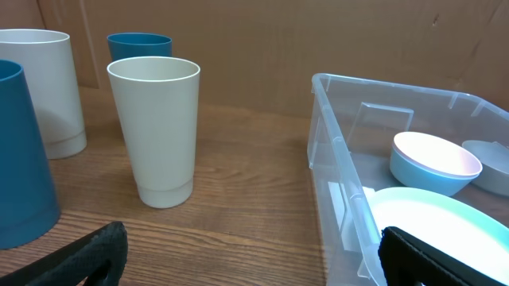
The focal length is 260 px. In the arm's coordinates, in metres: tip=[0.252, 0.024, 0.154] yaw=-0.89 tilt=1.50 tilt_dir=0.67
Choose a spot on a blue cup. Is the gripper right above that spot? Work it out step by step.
Blue cup: pixel (130, 44)
Spot straight below the gripper: below the image
Offset right in the image ≈ -0.168 m
Offset up in the image ≈ 0.297 m
Image right, in the arm's axes = (cos(yaw), sin(yaw)) = (cos(-0.89), sin(-0.89)) = (0.629, -0.777)
Image up, in the arm's axes = (-sin(yaw), cos(yaw)) = (0.777, 0.629)
Move = offset right · image right + offset up · image up = -0.168 · (0.629, -0.777) + 0.297 · (0.777, 0.629) = (0.125, 0.317) m
New position = tip + move = (0.252, 0.024) + (0.125, 0.317) = (0.377, 0.341) m
Length of the move = √(0.125² + 0.317²) = 0.341 m
Lined up (within 0.02 m)? 0.341 ≥ 0.02, so no
